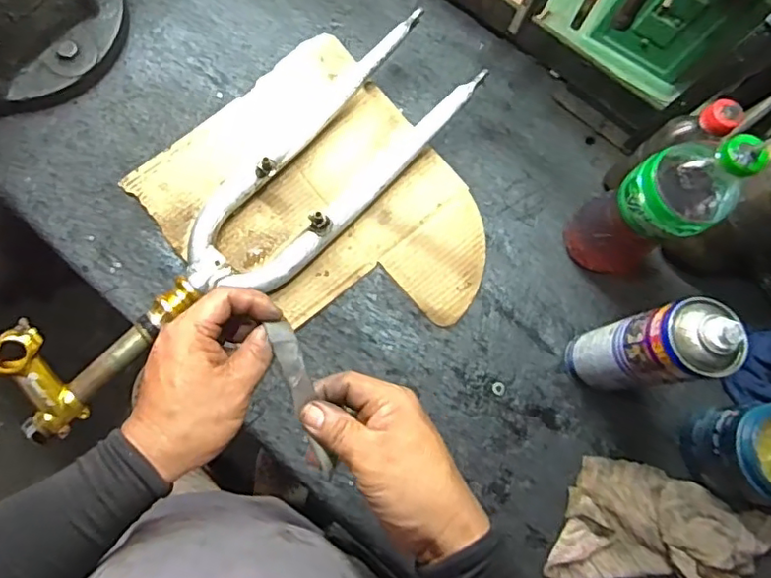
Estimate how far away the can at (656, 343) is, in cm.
55.5
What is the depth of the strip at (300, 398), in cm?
42.8
